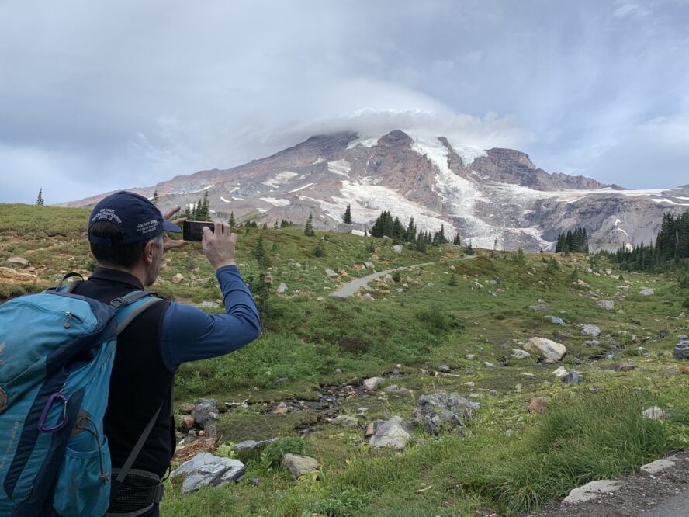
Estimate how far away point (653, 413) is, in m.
4.953
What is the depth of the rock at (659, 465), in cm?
403.5
